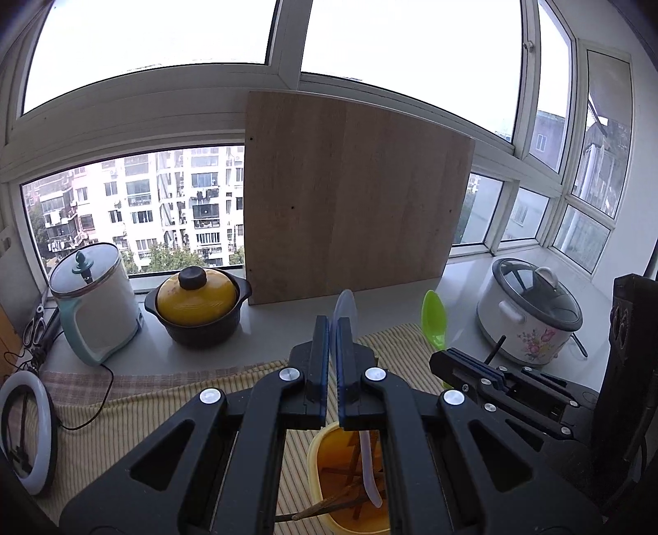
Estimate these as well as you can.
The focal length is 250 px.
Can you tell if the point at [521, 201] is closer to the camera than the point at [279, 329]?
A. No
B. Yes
A.
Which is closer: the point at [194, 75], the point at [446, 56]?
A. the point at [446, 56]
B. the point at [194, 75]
B.
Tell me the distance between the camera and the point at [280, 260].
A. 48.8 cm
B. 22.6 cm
A.
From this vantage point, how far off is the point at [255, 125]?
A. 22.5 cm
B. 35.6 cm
B.
